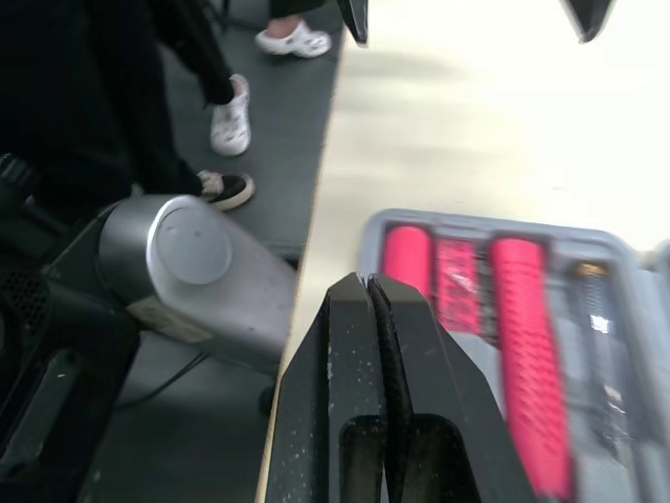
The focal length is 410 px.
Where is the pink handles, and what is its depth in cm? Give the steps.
Location: (525, 336)
Edge pixels: (501, 371), (558, 363)
Size in pixels = √((558 - 501)² + (371 - 363)²) = 58 px
Real size ≈ 2.2 cm
Distance = focal length × real size / size in pixels = 410 × 2.2 / 58 = 15.6 cm
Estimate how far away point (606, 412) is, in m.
0.150
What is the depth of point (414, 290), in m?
0.082
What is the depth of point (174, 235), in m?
0.263
